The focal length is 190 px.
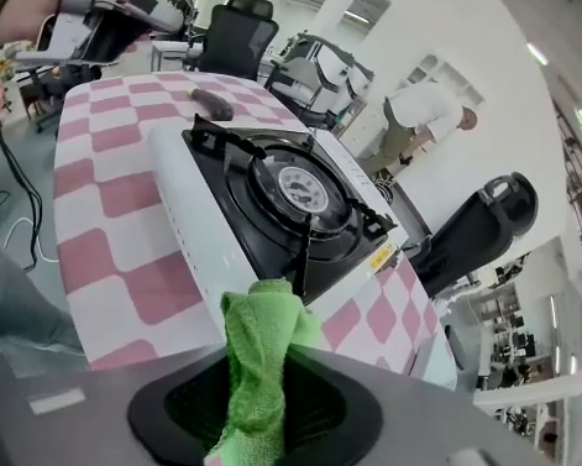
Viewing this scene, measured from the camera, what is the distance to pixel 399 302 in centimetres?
35.5

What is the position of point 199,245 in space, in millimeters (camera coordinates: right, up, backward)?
(-69, -8, -129)

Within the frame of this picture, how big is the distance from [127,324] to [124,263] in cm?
6.5

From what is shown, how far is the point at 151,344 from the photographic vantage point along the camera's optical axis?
0.412 ft

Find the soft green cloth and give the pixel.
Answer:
(260, 354)

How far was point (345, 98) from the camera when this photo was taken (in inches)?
96.69

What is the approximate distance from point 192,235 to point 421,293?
1.751ft

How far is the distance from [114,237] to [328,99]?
9.410 feet

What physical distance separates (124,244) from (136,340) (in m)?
0.11

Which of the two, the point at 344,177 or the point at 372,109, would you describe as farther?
the point at 372,109

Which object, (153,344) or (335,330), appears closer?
(153,344)

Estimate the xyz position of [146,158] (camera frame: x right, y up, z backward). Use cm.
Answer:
(-21.0, 11.8, -22.2)

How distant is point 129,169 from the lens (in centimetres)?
19.9

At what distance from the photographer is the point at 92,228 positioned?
141 millimetres

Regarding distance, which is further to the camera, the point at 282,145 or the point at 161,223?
the point at 282,145

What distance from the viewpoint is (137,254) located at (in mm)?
160

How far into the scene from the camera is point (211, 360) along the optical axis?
6.4 centimetres

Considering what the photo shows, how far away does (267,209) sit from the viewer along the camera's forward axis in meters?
0.17
